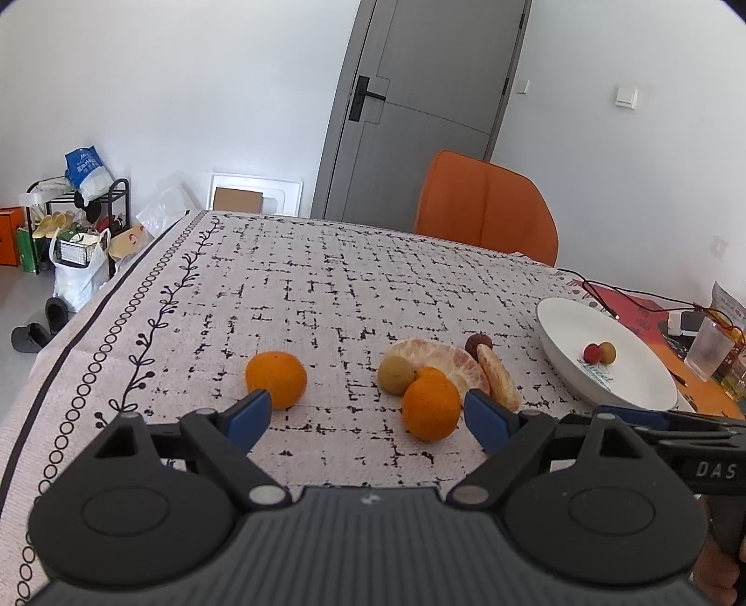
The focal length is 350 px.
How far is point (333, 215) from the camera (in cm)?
172.8
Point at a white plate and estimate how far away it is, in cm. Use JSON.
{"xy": [638, 382], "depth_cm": 32.0}
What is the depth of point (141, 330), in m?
0.228
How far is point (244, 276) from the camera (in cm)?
33.8
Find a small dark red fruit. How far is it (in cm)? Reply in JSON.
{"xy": [591, 354], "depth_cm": 33.5}
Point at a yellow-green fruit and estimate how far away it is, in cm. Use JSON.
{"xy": [395, 371], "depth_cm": 24.2}
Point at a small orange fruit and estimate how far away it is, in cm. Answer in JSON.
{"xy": [278, 373], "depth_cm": 19.8}
